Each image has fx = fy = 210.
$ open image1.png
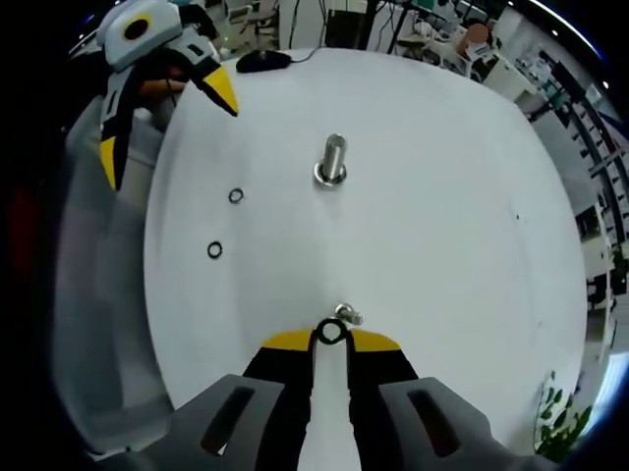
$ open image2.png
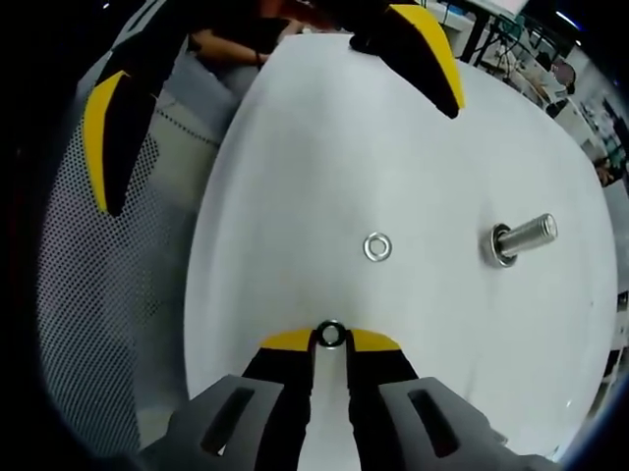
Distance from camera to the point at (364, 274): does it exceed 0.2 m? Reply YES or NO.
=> NO
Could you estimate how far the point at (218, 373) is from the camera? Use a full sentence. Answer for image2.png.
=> In camera coordinates, the point at (218, 373) has a depth of 0.11 m.
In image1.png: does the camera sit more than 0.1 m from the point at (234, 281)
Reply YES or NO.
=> YES
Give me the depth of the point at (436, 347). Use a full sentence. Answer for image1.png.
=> The range from the camera to the point at (436, 347) is 0.19 m.
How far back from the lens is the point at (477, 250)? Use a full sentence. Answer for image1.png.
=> As far as I can tell, the point at (477, 250) is 0.22 m from the camera.
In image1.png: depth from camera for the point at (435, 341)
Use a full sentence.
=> Seen from the camera, the point at (435, 341) lies at a depth of 0.19 m.
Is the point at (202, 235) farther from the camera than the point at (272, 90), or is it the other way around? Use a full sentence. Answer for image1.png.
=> Of the pair the point at (202, 235) and the point at (272, 90), the one farther out is the point at (272, 90).
